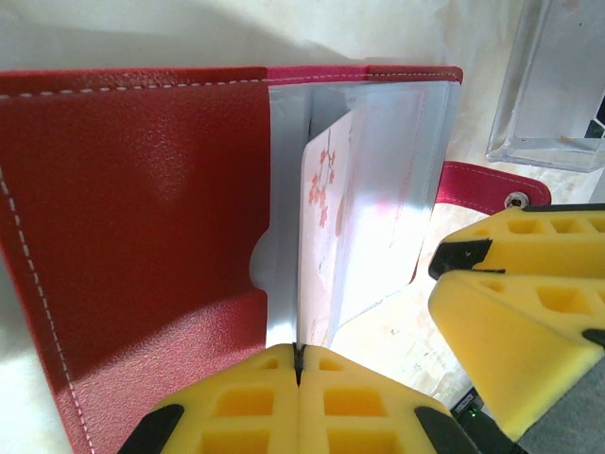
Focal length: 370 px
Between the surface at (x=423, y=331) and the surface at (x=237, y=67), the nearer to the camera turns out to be the surface at (x=237, y=67).
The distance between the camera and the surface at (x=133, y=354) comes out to 92 millimetres.
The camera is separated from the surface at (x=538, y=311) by 86 millimetres.
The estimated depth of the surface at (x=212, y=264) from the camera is 98 millimetres.
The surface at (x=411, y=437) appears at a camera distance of 55 millimetres.
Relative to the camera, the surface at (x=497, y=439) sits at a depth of 416 millimetres.
